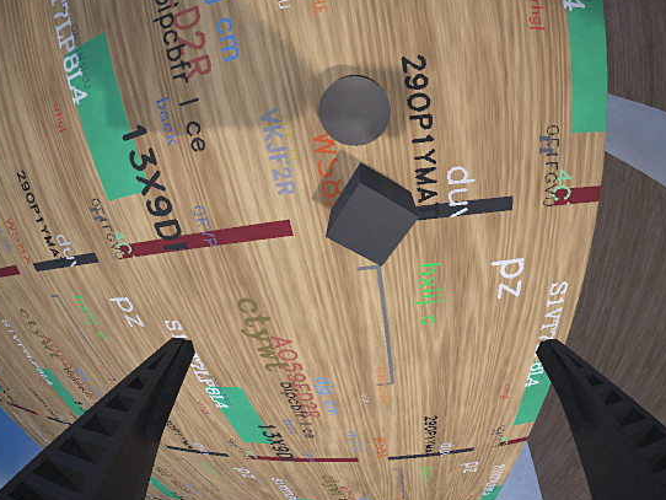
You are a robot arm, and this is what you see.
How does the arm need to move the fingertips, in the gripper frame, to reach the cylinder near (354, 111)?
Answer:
0.002 metres left, 0.048 metres up, 0.112 metres forward
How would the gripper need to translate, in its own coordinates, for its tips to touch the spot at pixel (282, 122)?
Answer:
0.042 metres left, 0.039 metres up, 0.135 metres forward
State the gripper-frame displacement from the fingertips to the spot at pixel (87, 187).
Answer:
0.199 metres left, 0.003 metres up, 0.146 metres forward
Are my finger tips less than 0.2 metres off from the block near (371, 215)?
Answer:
Yes
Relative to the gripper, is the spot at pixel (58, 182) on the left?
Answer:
Yes
